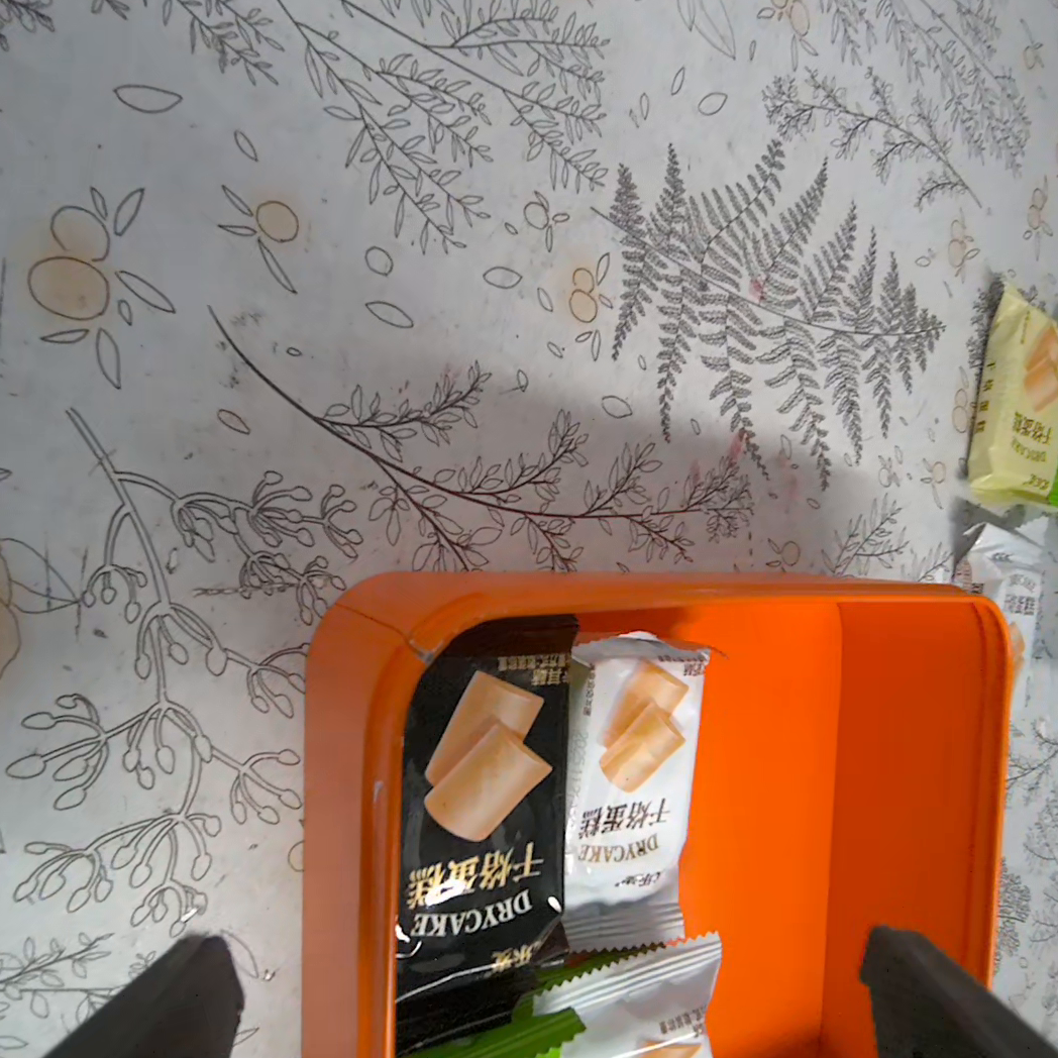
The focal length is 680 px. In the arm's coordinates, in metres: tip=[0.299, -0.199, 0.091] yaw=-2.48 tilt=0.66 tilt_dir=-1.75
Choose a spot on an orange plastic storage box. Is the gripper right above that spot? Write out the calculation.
Orange plastic storage box: at (857, 679)
Going straight down, the gripper lands at: (411, 832)
Gap right in the picture ~ 0.173 m
Gap up in the picture ~ 0.009 m
Picture right, in the arm's axes = (cos(yaw), sin(yaw)) = (cos(-2.48), sin(-2.48)) = (-0.789, -0.614)
Picture up, in the arm's axes = (-sin(yaw), cos(yaw)) = (0.614, -0.789)
Move = gap right * picture right + gap up * picture up = 0.173 * (-0.789, -0.614) + 0.009 * (0.614, -0.789) = (-0.131, -0.113) m
Goal = tip + move = (0.299, -0.199) + (-0.131, -0.113) = (0.168, -0.312) m
Length of the move = sqrt((-0.131)**2 + (-0.113)**2) = 0.173 m
Lined up (within 0.02 m)? 0.173 >= 0.02, so no
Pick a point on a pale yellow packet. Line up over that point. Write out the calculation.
Pale yellow packet: at (1032, 347)
Going straight down, the gripper lands at: (411, 832)
Gap right in the picture ~ 0.268 m
Gap up in the picture ~ 0.128 m
Picture right, in the arm's axes = (cos(yaw), sin(yaw)) = (cos(-2.48), sin(-2.48)) = (-0.789, -0.614)
Picture up, in the arm's axes = (-sin(yaw), cos(yaw)) = (0.614, -0.789)
Move = gap right * picture right + gap up * picture up = 0.268 * (-0.789, -0.614) + 0.128 * (0.614, -0.789) = (-0.133, -0.266) m
Goal = tip + move = (0.299, -0.199) + (-0.133, -0.266) = (0.166, -0.465) m
Length of the move = sqrt((-0.133)**2 + (-0.266)**2) = 0.297 m
Lined up before moving (within 0.02 m)? 0.297 >= 0.02, so no
